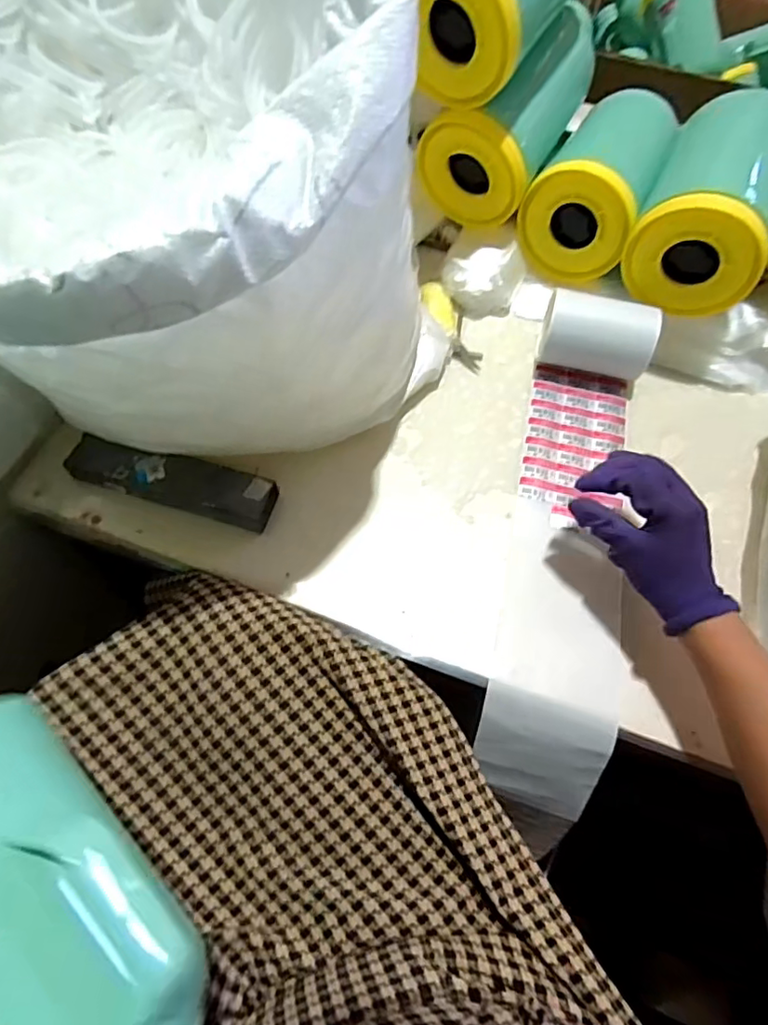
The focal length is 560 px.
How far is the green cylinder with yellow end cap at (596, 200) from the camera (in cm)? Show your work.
Edge pixels: (635, 89), (546, 283)
Actual span ≈ 26.1 cm
Span in the image = √((635 − 546)² + (283 − 89)²) = 213 px
Depth = focal length × actual span / span in the image = 560 × 26.1 / 213 = 68.6 cm
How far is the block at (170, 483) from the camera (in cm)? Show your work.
Edge pixels: (71, 451), (273, 510)
Actual span ≈ 20.5 cm
Span in the image = √((273 − 71)² + (510 − 451)²) = 210 px
Depth = focal length × actual span / span in the image = 560 × 20.5 / 210 = 54.7 cm
